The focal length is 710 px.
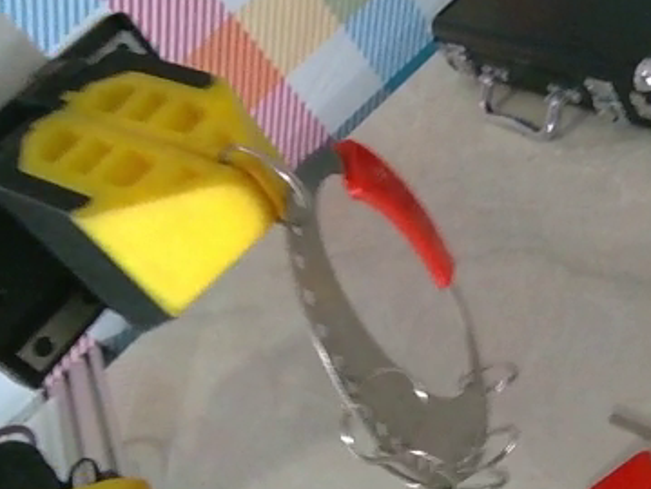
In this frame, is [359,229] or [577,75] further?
[359,229]

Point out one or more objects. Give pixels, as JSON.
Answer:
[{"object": "keyring", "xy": [372, 335]}]

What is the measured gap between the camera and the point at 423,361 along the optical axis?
490 millimetres

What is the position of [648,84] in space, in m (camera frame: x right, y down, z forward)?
(0.210, -0.105, 0.445)

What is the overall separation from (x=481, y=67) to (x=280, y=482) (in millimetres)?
394

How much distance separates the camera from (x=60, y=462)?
2.279 ft

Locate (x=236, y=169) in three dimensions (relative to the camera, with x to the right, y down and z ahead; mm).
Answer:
(-19, -16, 154)

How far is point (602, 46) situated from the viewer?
0.484 meters

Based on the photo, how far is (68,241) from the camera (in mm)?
170

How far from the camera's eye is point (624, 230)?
453mm

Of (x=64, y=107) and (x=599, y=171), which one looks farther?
(x=599, y=171)

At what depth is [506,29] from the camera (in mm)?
581

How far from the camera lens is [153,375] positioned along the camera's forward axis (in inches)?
27.37

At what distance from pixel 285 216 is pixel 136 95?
0.175ft

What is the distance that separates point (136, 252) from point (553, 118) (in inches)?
17.93

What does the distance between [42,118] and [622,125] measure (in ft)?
1.484

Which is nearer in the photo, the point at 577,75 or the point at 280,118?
the point at 577,75

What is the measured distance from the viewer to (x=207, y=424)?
1.945 ft
